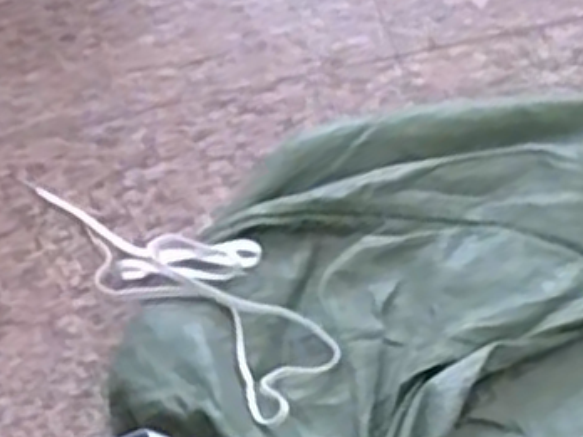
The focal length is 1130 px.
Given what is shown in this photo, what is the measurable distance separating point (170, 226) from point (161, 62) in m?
0.156

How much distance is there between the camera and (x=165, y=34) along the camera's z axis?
3.218 ft

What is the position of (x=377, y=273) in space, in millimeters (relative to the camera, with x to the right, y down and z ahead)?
(66, 43, 882)

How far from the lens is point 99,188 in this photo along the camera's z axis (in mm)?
904

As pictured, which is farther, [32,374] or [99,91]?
[99,91]

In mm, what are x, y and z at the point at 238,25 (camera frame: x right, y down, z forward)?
(-47, -168, 991)

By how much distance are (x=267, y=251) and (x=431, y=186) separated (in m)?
0.146

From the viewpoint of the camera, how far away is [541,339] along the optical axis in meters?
0.854

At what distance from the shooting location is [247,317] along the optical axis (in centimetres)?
83.4

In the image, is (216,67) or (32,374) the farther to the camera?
(216,67)

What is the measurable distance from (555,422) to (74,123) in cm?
44.4

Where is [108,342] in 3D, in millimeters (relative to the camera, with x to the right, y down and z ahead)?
(-139, 94, 841)

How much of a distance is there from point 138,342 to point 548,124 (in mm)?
376

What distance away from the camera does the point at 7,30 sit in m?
0.957

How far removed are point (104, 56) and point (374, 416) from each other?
1.253ft

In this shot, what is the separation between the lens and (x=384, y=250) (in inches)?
35.01

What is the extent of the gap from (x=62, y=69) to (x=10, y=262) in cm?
18.4

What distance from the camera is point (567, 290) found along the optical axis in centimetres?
87.8

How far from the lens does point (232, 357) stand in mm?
815

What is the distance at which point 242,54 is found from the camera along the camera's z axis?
97.6 cm
